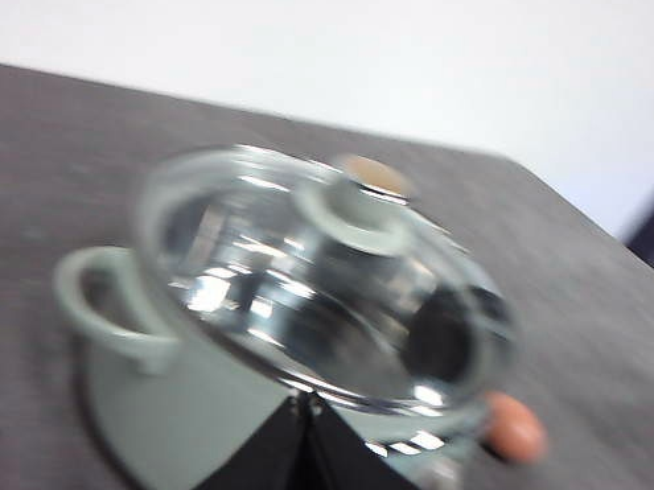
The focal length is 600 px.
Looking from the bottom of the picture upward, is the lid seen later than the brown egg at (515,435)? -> yes
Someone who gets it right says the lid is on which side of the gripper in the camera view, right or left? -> right
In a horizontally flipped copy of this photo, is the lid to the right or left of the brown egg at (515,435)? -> right
